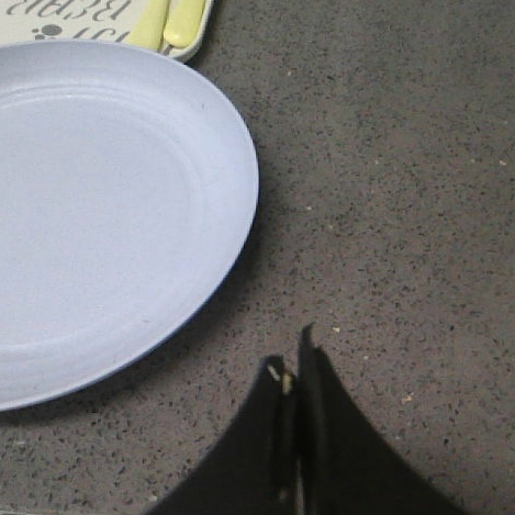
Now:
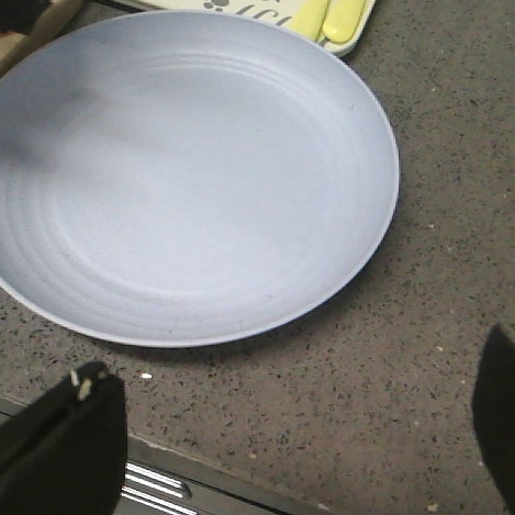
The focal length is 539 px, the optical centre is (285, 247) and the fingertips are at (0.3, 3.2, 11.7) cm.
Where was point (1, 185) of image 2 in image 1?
out of view
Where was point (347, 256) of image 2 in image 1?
[221, 260]
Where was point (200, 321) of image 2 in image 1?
[70, 367]
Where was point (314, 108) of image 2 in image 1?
[167, 117]
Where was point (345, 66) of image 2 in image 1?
[188, 68]
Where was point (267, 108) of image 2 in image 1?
[116, 127]
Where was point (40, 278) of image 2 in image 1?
out of view
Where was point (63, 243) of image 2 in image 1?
out of view
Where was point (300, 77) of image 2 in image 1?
[145, 89]
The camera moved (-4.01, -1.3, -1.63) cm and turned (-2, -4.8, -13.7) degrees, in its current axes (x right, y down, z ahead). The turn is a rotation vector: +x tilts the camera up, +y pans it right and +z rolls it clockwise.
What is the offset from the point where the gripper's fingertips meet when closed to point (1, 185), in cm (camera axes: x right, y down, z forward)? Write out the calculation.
In image 1: out of view, so can't triangulate
Depth by eye ~ 29.0 cm
Right of the camera ~ -15.1 cm
Down from the camera ~ -3.3 cm
From the fingertips = (right, down, depth) - fingertips = (-15.1, -3.3, 29.0) - (0.3, 3.2, 11.7) = (-15.4, -6.5, 17.3) cm
Between the fingers? no
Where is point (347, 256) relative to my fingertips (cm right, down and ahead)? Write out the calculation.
In image 1: (221, 260)
Lens distortion: small
Corrected for the turn = (221, 260) rotated by (2, 4.8, 13.7) degrees = (267, 231)
Shift in x = 267 - 347 = -80 px
Pixels from centre = 267 - 285 = -18 px
Depth = (focal length * move right - pixels from centre * move ahead) / shift = (539 * (-4.01) - (-18) * (-1.63)) / (-80) = (-2161.39 - 29.34) / (-80) = -2190.73 / (-80) = 27.4 cm
Right of the camera = (x - centre x) * depth / focal length = (347 - 285) * 27.4 / 539 = 3.2 cm
Down from the camera = (y - centre y) * depth / focal length = (256 - 247) * 27.4 / 539 = 0.5 cm
From the fingertips = (right, down, depth) - fingertips = (3.2, 0.5, 27.4) - (0.3, 3.2, 11.7) = (2.9, -2.7, 15.7) cm
Between the fingers? no
